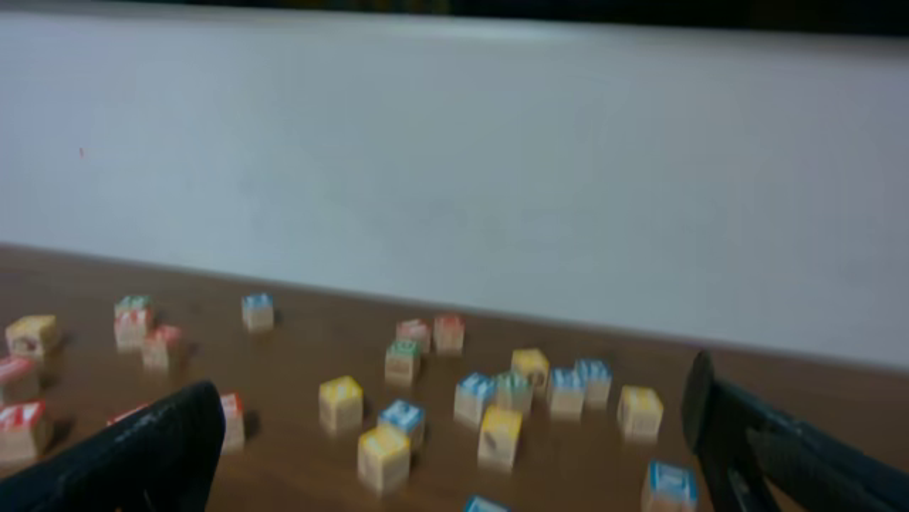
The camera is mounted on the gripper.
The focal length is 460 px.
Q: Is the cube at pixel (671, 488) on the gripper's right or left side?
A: right
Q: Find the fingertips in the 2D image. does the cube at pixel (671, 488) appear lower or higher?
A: lower
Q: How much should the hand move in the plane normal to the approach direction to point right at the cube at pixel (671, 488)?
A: right by 0.158 m, down by 0.218 m
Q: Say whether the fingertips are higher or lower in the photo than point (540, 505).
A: higher
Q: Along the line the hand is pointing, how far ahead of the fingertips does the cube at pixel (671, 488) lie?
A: approx. 0.158 m
